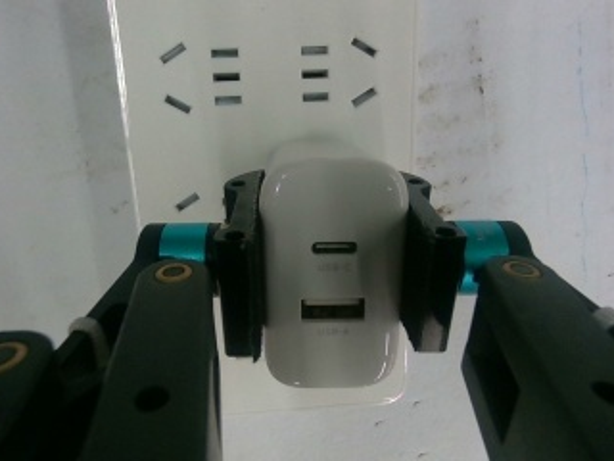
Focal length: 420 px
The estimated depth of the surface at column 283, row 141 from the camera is 124 millimeters.
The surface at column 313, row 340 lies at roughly 101 millimeters from the camera.
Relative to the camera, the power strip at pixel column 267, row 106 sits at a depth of 121 millimeters.
